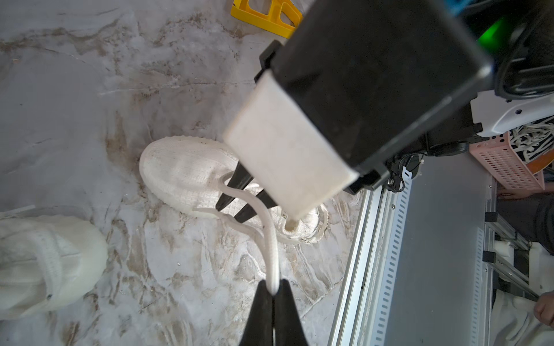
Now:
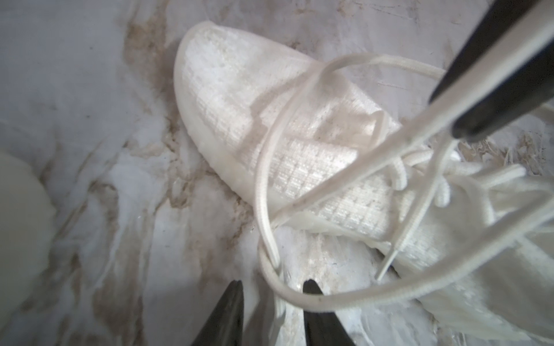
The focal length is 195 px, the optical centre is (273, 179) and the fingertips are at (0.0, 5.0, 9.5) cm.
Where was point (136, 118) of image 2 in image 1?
[123, 187]
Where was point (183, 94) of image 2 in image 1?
[146, 180]
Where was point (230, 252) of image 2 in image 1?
[181, 234]
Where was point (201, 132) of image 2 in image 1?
[157, 193]
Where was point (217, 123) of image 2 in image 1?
[163, 190]
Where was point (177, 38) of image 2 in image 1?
[132, 140]
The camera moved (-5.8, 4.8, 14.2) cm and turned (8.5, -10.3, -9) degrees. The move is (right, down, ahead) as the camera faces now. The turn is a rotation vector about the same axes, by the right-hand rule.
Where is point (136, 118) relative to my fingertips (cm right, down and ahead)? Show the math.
In image 1: (123, 187)
Lens distortion: small
With the camera's turn undone = (123, 187) rotated by (-8.5, 10.3, 9) degrees = (170, 195)
Shift in y = 195 − 118 = 77 px
Pixels from centre = 195 − 179 = 16 px
Depth = (focal length × move down − pixels from centre × move ahead) ÷ shift = (195 × 4.8 − 16 × 14.2) ÷ 77 = (936 − 227.2) ÷ 77 = 708.8 ÷ 77 = 9.2 cm
Right of the camera ≈ -6.5 cm
Down from the camera ≈ -2.7 cm
Offset = (right, down, depth) − fingertips = (-6.5, -2.7, 9.2) − (0.0, 5.0, 9.5) = (-6.5, -7.7, -0.3) cm
Between the fingers? no
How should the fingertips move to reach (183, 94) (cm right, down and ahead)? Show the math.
In image 1: (146, 180)
Lens distortion: small
With the camera's turn undone = (146, 180) rotated by (-8.5, 10.3, 9) degrees = (190, 192)
Shift in y = 192 − 94 = 98 px
Pixels from centre = 192 − 179 = 13 px
Depth = (focal length × move down − pixels from centre × move ahead) ÷ shift = (195 × 4.8 − 13 × 14.2) ÷ 98 = (936 − 184.6) ÷ 98 = 751.4 ÷ 98 = 7.7 cm
Right of the camera ≈ -3.6 cm
Down from the camera ≈ -3.2 cm
Offset = (right, down, depth) − fingertips = (-3.6, -3.2, 7.7) − (0.0, 5.0, 9.5) = (-3.6, -8.2, -1.8) cm
Between the fingers? no
